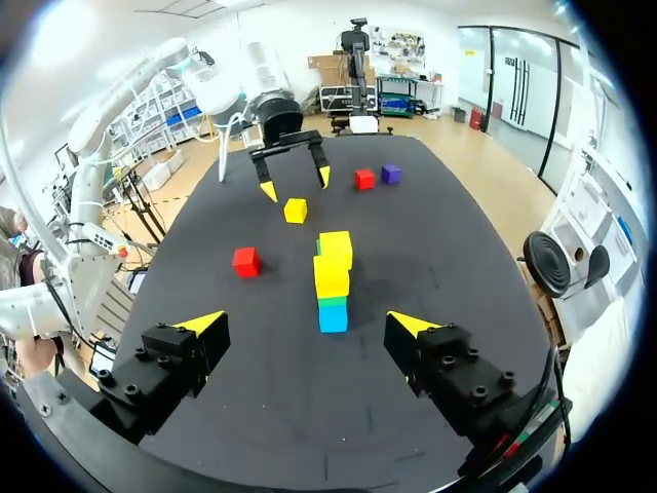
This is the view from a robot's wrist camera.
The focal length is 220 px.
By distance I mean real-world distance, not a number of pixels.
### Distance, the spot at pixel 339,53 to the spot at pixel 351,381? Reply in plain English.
It comes to 440.1 cm.

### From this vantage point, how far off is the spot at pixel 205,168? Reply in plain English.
Looks like 249.6 cm.

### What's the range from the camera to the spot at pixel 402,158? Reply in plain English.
It's about 51.5 cm away.

